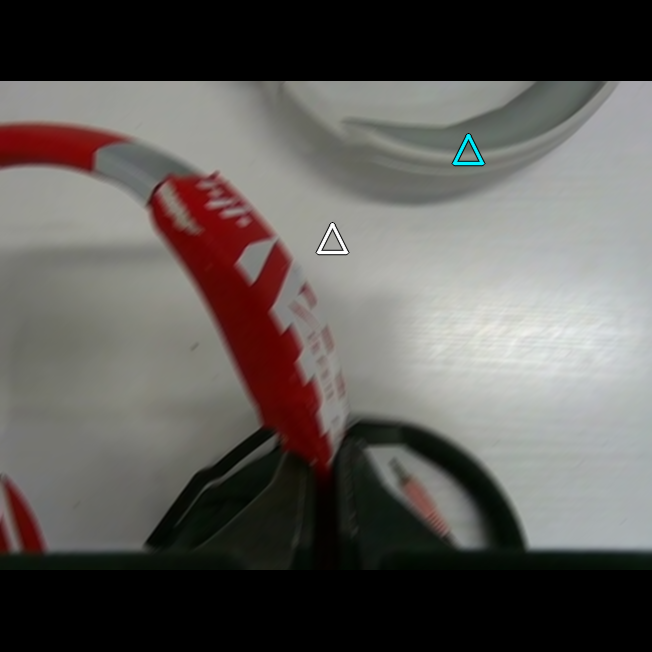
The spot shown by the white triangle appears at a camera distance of 0.31 m.
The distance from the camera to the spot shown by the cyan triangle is 0.24 m.
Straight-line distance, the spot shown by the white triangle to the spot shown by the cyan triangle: 0.09 m.
